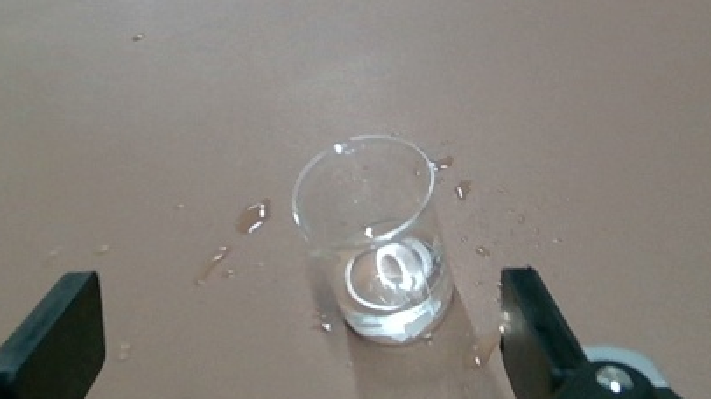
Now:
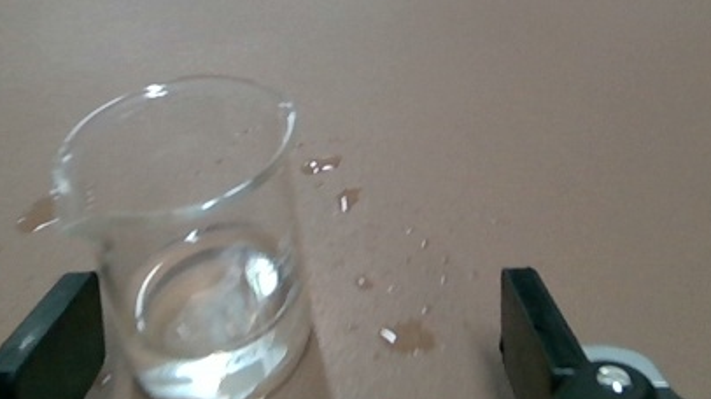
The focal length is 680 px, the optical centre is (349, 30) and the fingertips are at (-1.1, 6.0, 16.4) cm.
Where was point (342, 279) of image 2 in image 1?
[467, 249]
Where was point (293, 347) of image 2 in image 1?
[445, 300]
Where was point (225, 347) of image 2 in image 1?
[405, 305]
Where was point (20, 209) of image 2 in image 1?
[233, 215]
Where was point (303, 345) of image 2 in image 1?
[451, 297]
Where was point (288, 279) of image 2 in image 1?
[439, 262]
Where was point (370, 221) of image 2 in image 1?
[481, 206]
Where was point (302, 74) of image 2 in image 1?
[410, 86]
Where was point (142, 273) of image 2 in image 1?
[345, 261]
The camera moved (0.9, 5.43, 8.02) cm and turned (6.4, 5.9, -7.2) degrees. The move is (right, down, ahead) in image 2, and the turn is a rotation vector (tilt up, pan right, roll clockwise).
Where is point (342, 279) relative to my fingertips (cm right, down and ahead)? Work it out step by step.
In image 1: (467, 249)
Lens distortion: small
Without the rotation = (467, 249) rotated by (-6.4, -5.9, 7.2) degrees = (366, 343)
Shift in y = 343 − 279 = 64 px
Pixels from centre = 343 − 30 = 313 px
Depth = (focal length × move down − pixels from centre × move ahead) / shift = (680 × 5.43 − 313 × 8.02) / 64 = (3692.4 − 2510.26) / 64 = 1182.14 / 64 = 18.5 cm
Right of the camera = (x − centre x) × depth / focal length = (342 − 349) × 18.5 / 680 = -0.2 cm
Down from the camera = (y − centre y) × depth / focal length = (279 − 30) × 18.5 / 680 = 6.8 cm
From the fingertips = (right, down, depth) − fingertips = (-0.2, 6.8, 18.5) − (-1.1, 6.0, 16.4) = (0.9, 0.8, 2.1) cm
Between the fingers? no
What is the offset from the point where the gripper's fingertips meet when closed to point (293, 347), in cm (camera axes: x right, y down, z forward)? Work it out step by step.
In image 1: (445, 300)
Lens distortion: small
Without the rotation = (445, 300) rotated by (-6.4, -5.9, 7.2) degrees = (337, 396)
Shift in y = 396 − 347 = 49 px
Pixels from centre = 396 − 30 = 366 px
Depth = (focal length × move down − pixels from centre × move ahead) / shift = (680 × 5.43 − 366 × 8.02) / 49 = (3692.4 − 2935.32) / 49 = 757.08 / 49 = 15.5 cm
Right of the camera = (x − centre x) × depth / focal length = (293 − 349) × 15.5 / 680 = -1.3 cm
Down from the camera = (y − centre y) × depth / focal length = (347 − 30) × 15.5 / 680 = 7.2 cm
From the fingertips = (right, down, depth) − fingertips = (-1.3, 7.2, 15.5) − (-1.1, 6.0, 16.4) = (-0.2, 1.2, -0.9) cm
Between the fingers? maybe
